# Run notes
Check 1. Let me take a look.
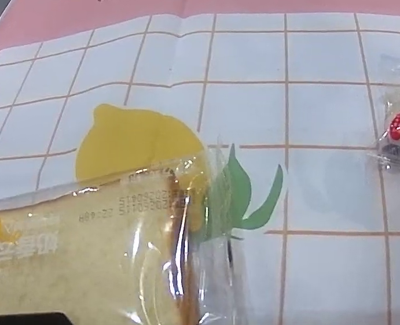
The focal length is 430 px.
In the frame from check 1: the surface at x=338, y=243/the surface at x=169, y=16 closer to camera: the surface at x=338, y=243
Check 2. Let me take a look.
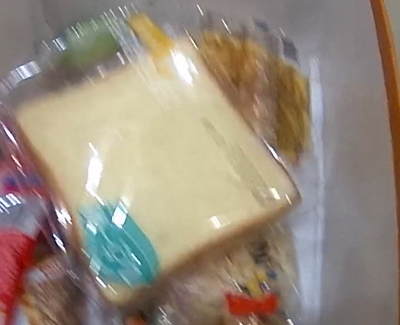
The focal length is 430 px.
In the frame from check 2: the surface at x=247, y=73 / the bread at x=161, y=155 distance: 8.8 cm
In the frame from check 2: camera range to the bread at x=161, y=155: 20.3 cm
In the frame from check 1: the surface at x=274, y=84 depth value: 25.3 cm
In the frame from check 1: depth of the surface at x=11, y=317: 13.5 cm
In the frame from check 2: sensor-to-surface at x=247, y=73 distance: 25.8 cm
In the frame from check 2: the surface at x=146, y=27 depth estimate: 23.1 cm
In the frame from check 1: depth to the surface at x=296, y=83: 25.1 cm
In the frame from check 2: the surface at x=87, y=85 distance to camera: 21.7 cm
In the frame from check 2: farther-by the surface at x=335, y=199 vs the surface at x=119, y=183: 3.7 cm
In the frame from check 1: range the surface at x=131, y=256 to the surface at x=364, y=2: 25.0 cm
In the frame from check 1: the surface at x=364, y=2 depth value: 28.6 cm
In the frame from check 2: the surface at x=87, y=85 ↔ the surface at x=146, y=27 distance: 4.7 cm
